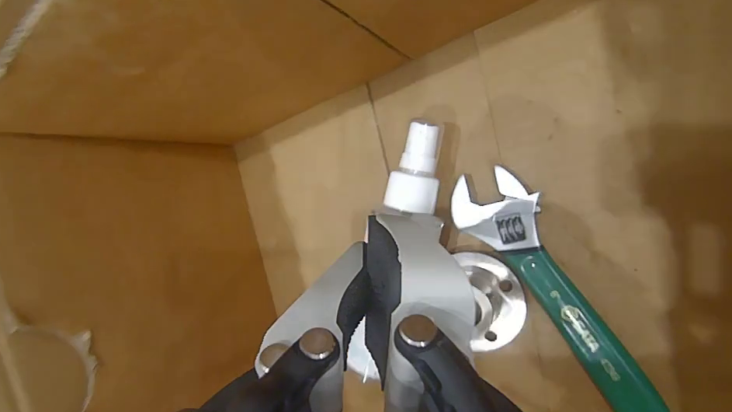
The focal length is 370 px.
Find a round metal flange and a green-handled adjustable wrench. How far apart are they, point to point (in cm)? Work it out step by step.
Round metal flange: pixel (501, 305), depth ≈ 18.8 cm
Green-handled adjustable wrench: pixel (508, 225), depth ≈ 17.7 cm
Offset in the image plane ≈ 4.0 cm
Depth offset = 18.8 − 17.7 = 1.1 cm
Straight-line distance = √(offset in the image plane² + depth offset²) = √(4.0² + 1.1²) = 4.1 cm
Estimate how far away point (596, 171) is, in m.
0.162
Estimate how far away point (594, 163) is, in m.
0.162
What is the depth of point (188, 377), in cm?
21.2
